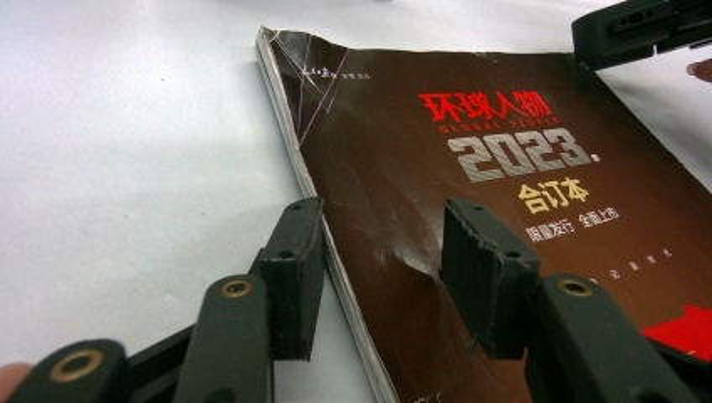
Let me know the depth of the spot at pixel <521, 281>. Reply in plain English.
From where the picture was taken, the spot at pixel <521, 281> is about 6.8 cm away.
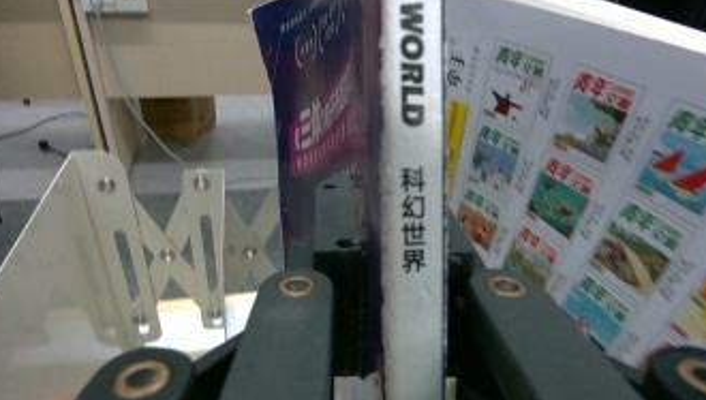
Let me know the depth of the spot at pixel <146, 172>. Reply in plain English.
From where the picture was taken, the spot at pixel <146, 172> is about 163.6 cm away.
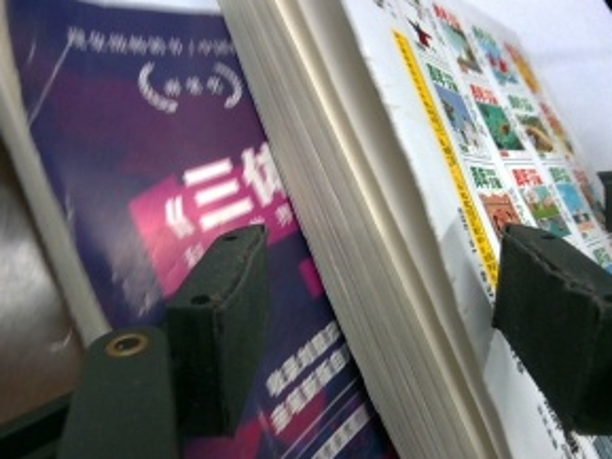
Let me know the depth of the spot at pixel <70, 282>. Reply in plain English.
From where the picture was taken, the spot at pixel <70, 282> is about 10.6 cm away.
